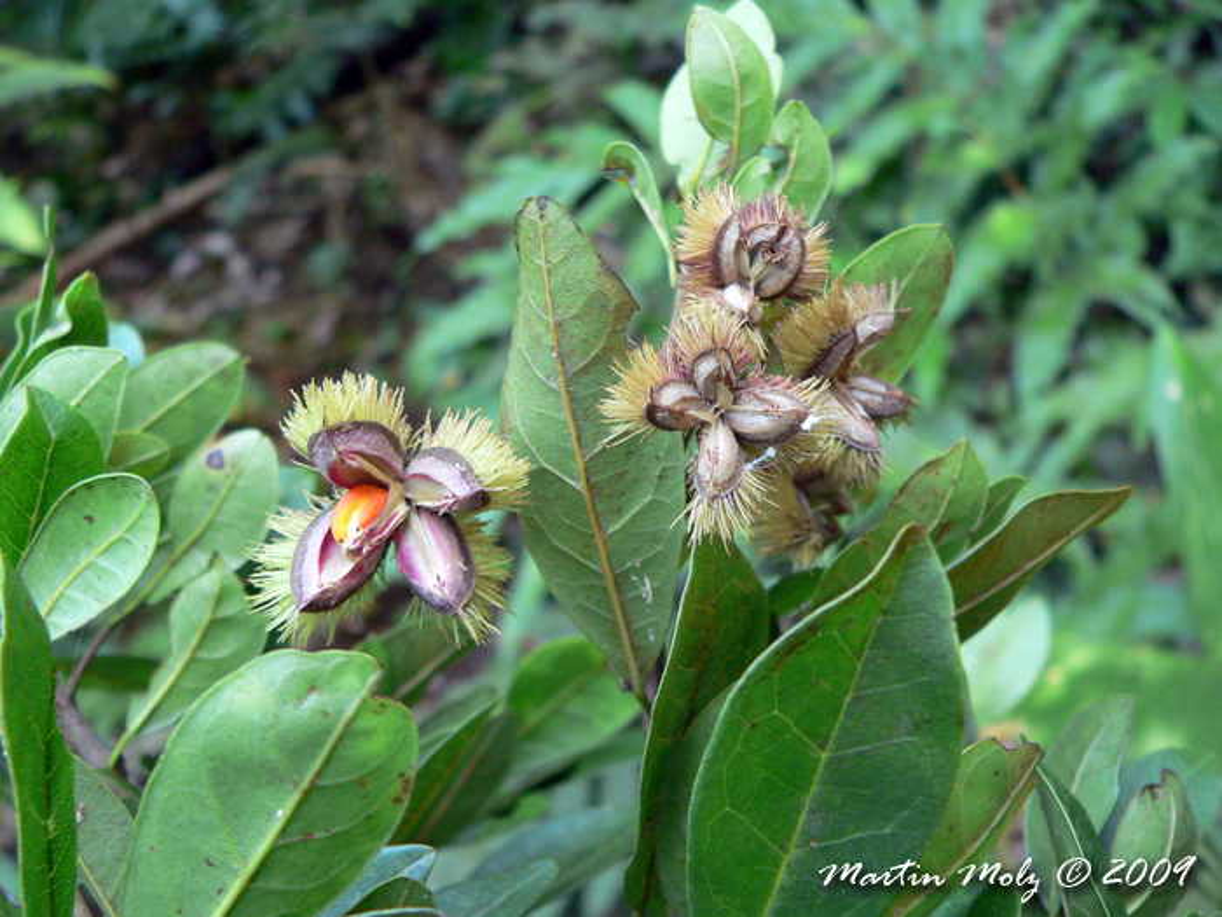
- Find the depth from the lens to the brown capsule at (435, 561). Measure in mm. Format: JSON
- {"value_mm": 201}
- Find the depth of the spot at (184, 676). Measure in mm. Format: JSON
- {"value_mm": 247}
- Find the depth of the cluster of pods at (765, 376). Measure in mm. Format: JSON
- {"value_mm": 208}
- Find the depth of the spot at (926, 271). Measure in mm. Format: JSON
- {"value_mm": 238}
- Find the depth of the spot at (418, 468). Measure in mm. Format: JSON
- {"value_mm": 203}
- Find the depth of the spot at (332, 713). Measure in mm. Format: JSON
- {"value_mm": 180}
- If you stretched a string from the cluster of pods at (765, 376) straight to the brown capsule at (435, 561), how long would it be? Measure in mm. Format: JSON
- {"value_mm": 58}
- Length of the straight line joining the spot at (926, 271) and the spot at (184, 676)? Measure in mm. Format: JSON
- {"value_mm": 154}
